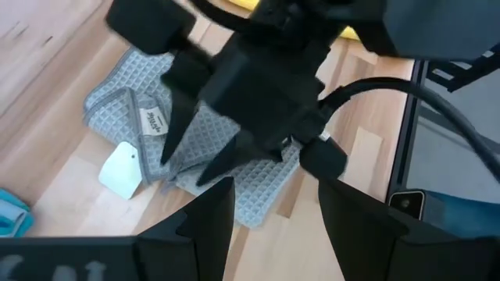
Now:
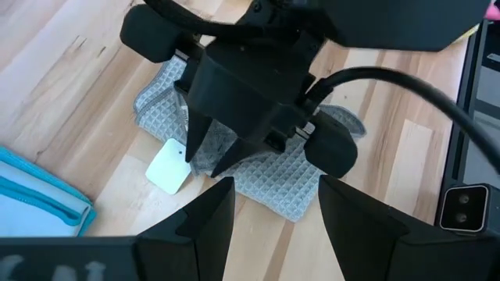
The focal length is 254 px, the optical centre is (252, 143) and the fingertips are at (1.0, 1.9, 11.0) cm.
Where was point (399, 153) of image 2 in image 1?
[352, 157]
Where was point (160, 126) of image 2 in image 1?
[110, 129]
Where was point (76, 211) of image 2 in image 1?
[7, 219]
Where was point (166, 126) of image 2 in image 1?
[116, 128]
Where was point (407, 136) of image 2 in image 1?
[360, 142]
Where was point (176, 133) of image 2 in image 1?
[127, 137]
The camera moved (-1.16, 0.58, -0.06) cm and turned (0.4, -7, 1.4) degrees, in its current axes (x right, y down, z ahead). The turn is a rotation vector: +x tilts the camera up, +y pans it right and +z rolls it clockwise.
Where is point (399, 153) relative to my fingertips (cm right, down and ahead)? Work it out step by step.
In image 1: (352, 157)
Lens distortion: small
With the camera's turn undone = (352, 157) rotated by (-0.4, 7, -1.4) degrees = (390, 157)
Shift in x = 390 − 399 = -9 px, too small to triangulate
Depth ≈ 27.9 cm
Right of the camera ≈ 16.4 cm
Down from the camera ≈ 1.1 cm
From the fingertips = (right, down, depth) − fingertips = (16.4, 1.1, 27.9) − (1.0, 1.9, 11.0) = (15.4, -0.8, 16.9) cm
Between the fingers? no
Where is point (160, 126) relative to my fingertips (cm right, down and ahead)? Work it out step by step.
In image 1: (110, 129)
Lens distortion: small, but there's too little parallax to triangulate reliably
Depth ≈ 25.1 cm
Right of the camera = (x − centre x) × depth ÷ focal length = (160 − 252) × 25.1 ÷ 254 = -9.1 cm
Down from the camera = (y − centre y) × depth ÷ focal length = (126 − 143) × 25.1 ÷ 254 = -1.7 cm
From the fingertips = (right, down, depth) − fingertips = (-9.1, -1.7, 25.1) − (1.0, 1.9, 11.0) = (-10.1, -3.6, 14.1) cm
Between the fingers? no
